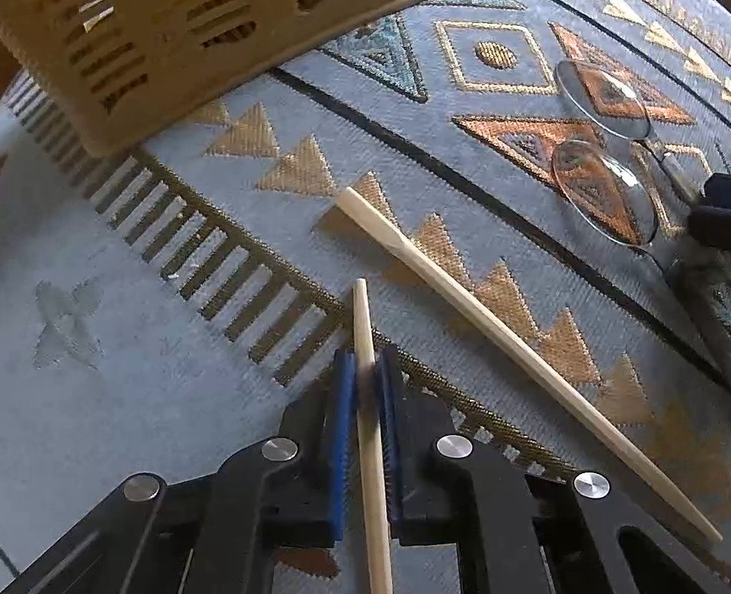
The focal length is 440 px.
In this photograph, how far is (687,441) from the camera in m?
0.12

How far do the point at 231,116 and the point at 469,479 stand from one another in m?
0.15

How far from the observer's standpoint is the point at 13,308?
5.37 inches

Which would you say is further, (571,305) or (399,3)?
(399,3)

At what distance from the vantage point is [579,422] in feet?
0.42

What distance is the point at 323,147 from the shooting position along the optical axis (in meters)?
0.15

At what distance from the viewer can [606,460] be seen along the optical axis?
0.12 metres

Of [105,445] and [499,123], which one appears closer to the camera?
[105,445]

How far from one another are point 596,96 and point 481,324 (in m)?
0.12

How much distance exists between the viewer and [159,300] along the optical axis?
0.14 meters

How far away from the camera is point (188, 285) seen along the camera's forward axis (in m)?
0.14

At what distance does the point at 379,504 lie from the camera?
0.396ft

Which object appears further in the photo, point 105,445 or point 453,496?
point 105,445

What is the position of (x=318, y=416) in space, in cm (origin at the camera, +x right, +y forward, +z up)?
(-1.0, 9.3, -2.6)

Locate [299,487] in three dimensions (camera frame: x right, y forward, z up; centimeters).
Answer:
(-1.2, 7.4, -3.5)

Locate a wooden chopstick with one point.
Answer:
(372,469)

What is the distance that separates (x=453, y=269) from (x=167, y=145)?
11.7 cm

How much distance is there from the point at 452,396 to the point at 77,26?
0.16m
